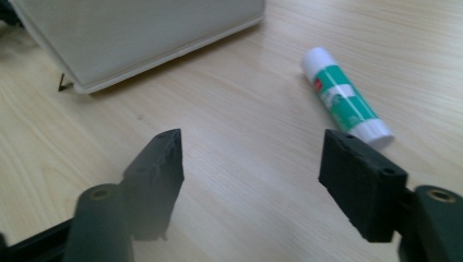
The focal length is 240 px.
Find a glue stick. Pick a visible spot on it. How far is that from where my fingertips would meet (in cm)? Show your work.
Where the fingertips would meet: pixel (249, 144), depth ≈ 11.2 cm
Glue stick: pixel (345, 98), depth ≈ 17.1 cm
Forward = object depth − fingertip depth = 17.1 − 11.2 = 5.9 cm
Right of the fingertips ≈ 7.4 cm
Down from the fingertips ≈ -3.0 cm
Total distance = √(forward² + right² + down²) = √(5.9² + 7.4² + (-3.0)²) = 9.9 cm
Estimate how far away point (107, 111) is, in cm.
22.1
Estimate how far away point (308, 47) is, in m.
0.250
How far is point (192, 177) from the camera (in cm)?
17.4
